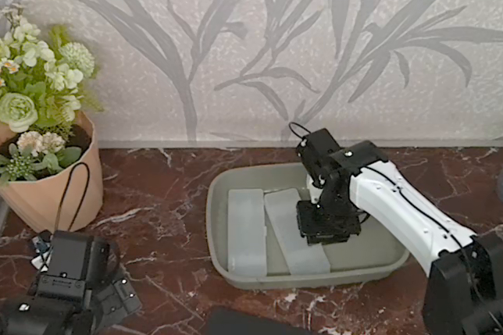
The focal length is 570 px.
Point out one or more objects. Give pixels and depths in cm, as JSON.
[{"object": "translucent white pencil case", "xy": [245, 231], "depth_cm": 106.6}]
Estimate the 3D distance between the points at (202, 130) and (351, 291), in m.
0.49
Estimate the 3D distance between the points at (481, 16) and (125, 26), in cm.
65.2
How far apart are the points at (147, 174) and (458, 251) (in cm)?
71.8
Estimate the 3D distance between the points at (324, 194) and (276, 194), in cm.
24.8
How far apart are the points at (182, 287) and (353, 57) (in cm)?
54.5
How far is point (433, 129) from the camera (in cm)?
125.7
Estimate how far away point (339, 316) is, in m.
0.98
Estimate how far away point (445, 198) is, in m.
1.15
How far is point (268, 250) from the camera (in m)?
1.04
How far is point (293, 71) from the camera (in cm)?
113.5
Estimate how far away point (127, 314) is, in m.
0.74
